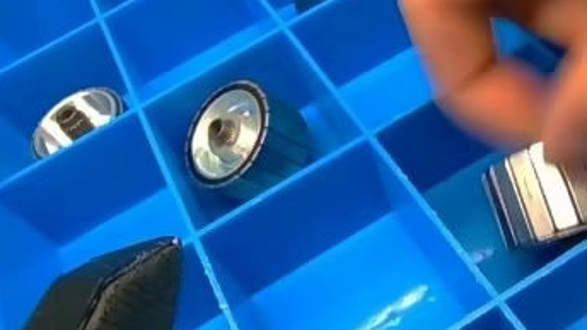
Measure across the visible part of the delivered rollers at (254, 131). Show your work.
True size ≈ 3.8 cm
Edges: (190, 170), (294, 108)
Size in pixels = √((294 - 190)² + (170 - 108)²) = 121 px
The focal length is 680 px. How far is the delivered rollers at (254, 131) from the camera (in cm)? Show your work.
Depth = focal length · true size / size in pixels = 680 · 3.8 / 121 = 21.4 cm
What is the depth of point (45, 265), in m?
0.21
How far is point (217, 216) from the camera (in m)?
0.21
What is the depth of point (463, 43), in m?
0.15
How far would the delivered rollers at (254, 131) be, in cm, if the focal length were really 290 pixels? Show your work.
Depth = focal length · true size / size in pixels = 290 · 3.8 / 121 = 9.1 cm
